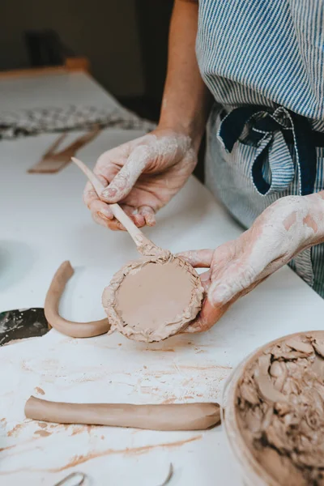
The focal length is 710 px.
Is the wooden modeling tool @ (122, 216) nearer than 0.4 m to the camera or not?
no
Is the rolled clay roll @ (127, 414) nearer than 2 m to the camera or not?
yes
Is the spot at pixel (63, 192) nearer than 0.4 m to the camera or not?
no
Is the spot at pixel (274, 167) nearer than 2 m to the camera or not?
yes
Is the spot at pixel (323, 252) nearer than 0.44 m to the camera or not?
no
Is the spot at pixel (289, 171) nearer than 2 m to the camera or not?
yes
